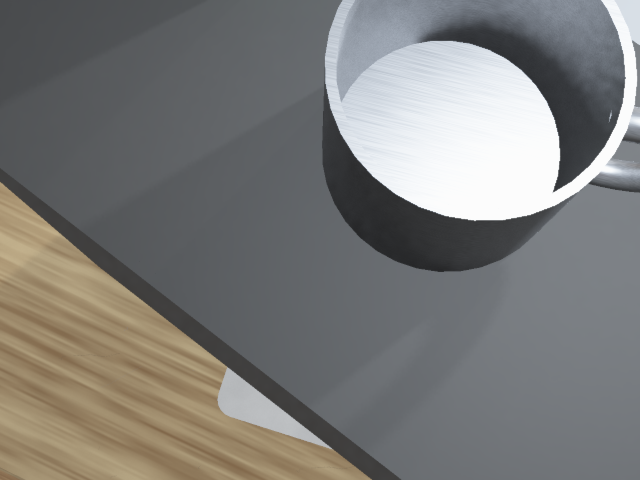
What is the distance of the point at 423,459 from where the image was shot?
0.338 meters

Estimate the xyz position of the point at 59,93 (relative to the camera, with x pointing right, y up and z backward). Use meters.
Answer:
(-0.090, 0.051, -0.361)

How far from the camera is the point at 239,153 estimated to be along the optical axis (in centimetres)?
35.7

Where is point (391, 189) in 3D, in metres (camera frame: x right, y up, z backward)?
(0.019, 0.013, -0.273)

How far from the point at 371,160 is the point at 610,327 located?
12.1 cm

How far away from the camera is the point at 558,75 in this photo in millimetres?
337

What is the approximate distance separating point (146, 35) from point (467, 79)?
0.113 metres

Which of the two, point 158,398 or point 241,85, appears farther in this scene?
point 158,398

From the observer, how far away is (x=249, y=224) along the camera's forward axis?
1.157 feet

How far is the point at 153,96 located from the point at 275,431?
18.49 inches

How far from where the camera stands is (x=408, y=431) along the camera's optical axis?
1.113ft

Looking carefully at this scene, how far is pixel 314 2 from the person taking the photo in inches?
14.51

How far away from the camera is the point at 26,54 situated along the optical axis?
364mm

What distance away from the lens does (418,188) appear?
1.153 ft

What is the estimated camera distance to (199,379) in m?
0.795

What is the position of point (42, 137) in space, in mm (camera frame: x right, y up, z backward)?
(-95, 35, -358)

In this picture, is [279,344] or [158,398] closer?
[279,344]

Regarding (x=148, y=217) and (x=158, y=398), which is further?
(x=158, y=398)

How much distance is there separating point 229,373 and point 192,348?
35mm

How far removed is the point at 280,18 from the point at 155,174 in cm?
7.1

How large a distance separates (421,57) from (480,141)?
3.6 cm
